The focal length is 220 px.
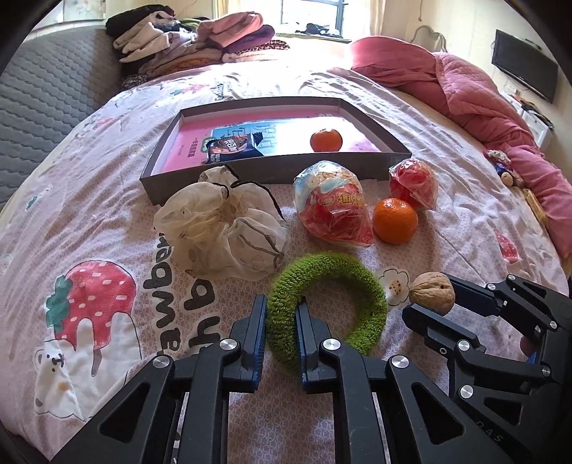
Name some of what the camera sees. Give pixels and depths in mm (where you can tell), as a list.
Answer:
- grey box (272, 171): 201 mm
- dark packet (233, 145): 215 mm
- green knitted ring (361, 285)
- white drawstring pouch (222, 228): 136 mm
- pink quilt (476, 96)
- walnut (432, 293): 110 mm

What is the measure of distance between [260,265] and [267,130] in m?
0.236

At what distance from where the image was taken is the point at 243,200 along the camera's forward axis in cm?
15.1

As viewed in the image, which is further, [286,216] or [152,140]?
[152,140]

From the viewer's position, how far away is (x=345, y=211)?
0.434 feet

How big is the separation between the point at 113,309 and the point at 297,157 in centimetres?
20.3

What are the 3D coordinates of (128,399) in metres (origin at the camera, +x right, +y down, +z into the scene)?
(-0.049, 0.049, 0.044)

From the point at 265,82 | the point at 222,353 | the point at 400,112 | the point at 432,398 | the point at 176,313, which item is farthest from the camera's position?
the point at 265,82

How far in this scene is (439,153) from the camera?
0.290 metres

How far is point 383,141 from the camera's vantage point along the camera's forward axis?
26.3 cm

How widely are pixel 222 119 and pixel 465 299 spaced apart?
0.404 meters

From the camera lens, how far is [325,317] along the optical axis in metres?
0.133

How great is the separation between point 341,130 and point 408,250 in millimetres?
227

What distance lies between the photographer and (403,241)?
0.534 ft

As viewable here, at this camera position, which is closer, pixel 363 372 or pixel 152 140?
pixel 363 372

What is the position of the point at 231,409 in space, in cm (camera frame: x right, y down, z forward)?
(-2.9, 9.4, 9.8)

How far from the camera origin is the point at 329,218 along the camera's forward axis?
13.4cm

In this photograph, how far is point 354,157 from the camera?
0.204 m
